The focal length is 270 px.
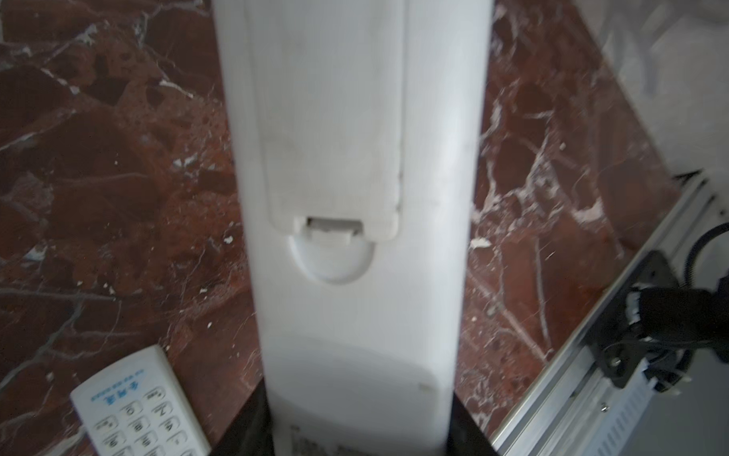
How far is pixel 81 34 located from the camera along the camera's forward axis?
21.3cm

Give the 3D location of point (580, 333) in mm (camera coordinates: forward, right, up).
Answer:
(338, 266, -121)

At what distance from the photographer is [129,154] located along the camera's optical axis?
21.1cm

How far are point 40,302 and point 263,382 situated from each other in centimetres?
21.6

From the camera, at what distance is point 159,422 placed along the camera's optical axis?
17.3 centimetres

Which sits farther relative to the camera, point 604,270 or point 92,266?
point 604,270

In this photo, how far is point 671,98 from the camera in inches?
18.84

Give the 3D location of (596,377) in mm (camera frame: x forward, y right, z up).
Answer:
(333, 281, -169)

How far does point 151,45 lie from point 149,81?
32 mm

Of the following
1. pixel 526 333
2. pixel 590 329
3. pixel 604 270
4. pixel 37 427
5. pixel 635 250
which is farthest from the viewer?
pixel 635 250

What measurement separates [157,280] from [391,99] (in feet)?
0.78

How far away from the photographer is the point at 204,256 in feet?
0.71

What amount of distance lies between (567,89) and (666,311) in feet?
0.98

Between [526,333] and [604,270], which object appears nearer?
[526,333]

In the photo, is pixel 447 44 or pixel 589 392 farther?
pixel 589 392

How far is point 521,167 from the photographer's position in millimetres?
352

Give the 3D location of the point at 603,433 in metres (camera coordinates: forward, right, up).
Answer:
(0.318, 0.277, -0.222)

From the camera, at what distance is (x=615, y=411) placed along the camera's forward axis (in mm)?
328

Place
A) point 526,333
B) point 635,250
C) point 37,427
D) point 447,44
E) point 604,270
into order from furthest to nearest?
point 635,250
point 604,270
point 526,333
point 37,427
point 447,44

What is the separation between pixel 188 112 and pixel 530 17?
48.0cm

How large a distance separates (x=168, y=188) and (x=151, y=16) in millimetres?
148

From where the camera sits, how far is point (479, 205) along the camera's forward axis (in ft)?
1.05

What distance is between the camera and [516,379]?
296mm
